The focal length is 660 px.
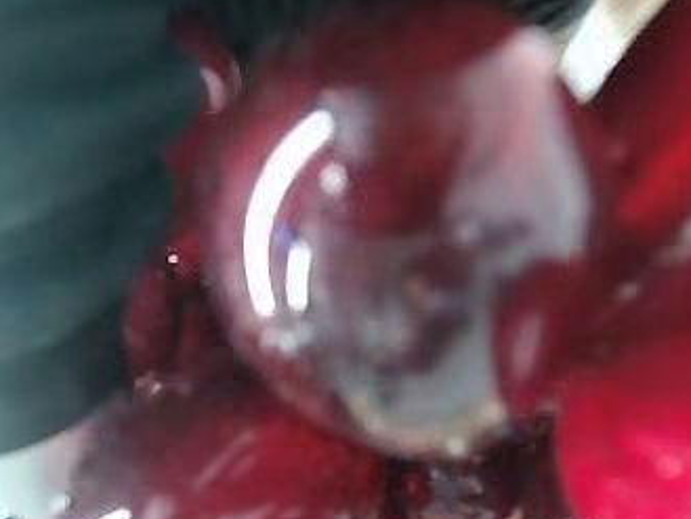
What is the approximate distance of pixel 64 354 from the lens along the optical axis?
0.197ft

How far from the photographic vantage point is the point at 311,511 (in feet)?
0.213

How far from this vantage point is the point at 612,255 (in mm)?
68

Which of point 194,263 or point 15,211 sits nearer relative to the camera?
point 15,211

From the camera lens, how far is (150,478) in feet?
0.198

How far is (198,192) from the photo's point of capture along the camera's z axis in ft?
0.215

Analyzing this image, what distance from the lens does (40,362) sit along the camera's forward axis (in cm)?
5.9

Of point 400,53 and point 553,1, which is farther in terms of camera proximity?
point 553,1

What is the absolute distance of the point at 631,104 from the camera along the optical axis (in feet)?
0.237

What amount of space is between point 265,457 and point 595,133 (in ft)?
0.140

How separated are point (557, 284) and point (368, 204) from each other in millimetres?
20

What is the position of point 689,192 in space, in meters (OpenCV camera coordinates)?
(0.032, -0.006, 0.068)

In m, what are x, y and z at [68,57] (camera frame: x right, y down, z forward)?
(-0.020, -0.014, 0.049)

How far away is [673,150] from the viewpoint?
68 millimetres

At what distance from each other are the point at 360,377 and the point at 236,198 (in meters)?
0.020

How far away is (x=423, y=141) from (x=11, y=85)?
31 millimetres

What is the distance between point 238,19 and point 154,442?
0.041 metres

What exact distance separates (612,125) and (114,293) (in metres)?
0.051

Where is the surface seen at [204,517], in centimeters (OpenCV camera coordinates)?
(-1.3, 2.5, 5.9)

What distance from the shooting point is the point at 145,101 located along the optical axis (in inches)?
2.21
